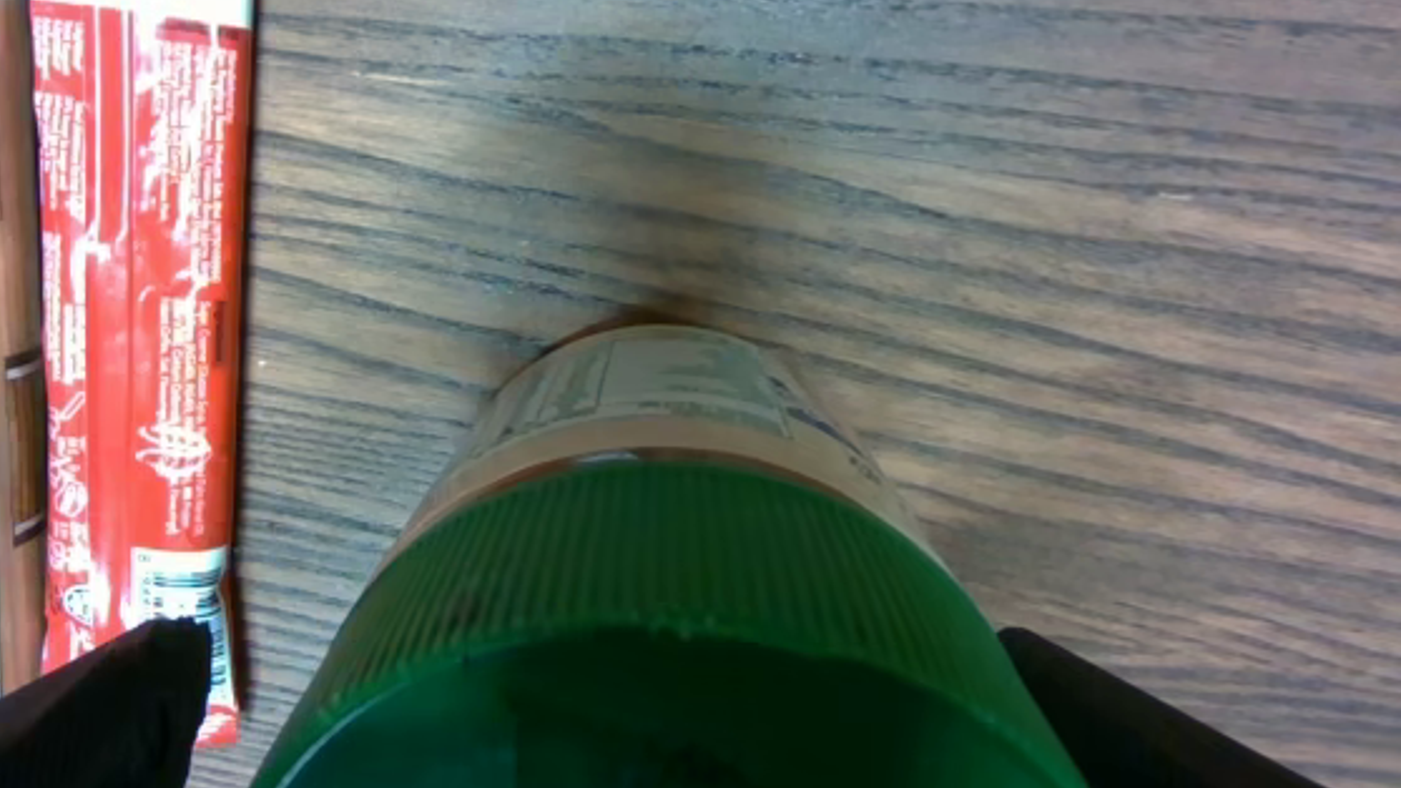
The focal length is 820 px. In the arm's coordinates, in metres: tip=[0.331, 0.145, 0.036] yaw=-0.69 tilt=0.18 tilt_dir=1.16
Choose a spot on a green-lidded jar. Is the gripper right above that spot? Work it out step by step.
Green-lidded jar: at (666, 636)
Where the gripper would land: (603, 509)
Gap right in the image ≈ 0.007 m
Gap up in the image ≈ 0.026 m (measured in the arm's xy plane; from this camera angle, the point appears below the landing spot)
Image right, in the arm's axes = (cos(yaw), sin(yaw)) = (cos(-0.69), sin(-0.69)) = (0.771, -0.637)
Image up, in the arm's axes = (-sin(yaw), cos(yaw)) = (0.637, 0.771)
Move = gap right × image right + gap up × image up = 0.007 × (0.771, -0.637) + 0.026 × (0.637, 0.771) = (0.022, 0.016) m
Goal = tip + move = (0.331, 0.145) + (0.022, 0.016) = (0.353, 0.161) m
Length of the move = √(0.022² + 0.016²) = 0.027 m
Lined up (within 0.02 m)? 0.027 ≥ 0.02, so no
